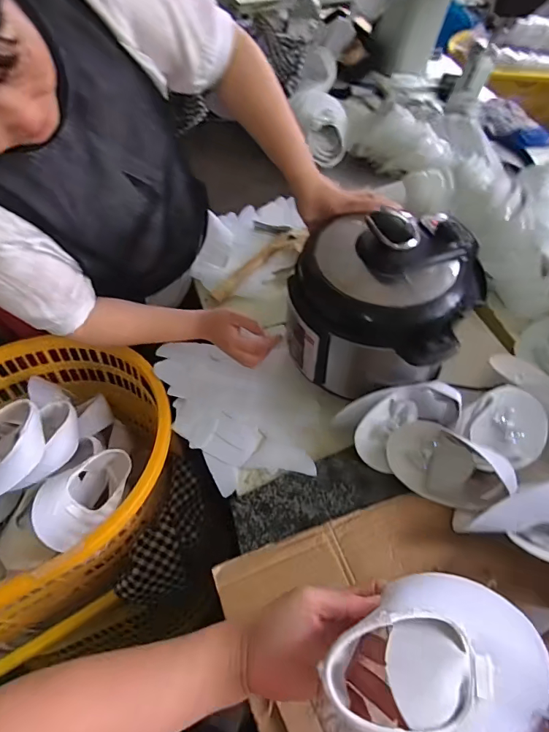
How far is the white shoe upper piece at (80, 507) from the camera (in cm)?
67.6
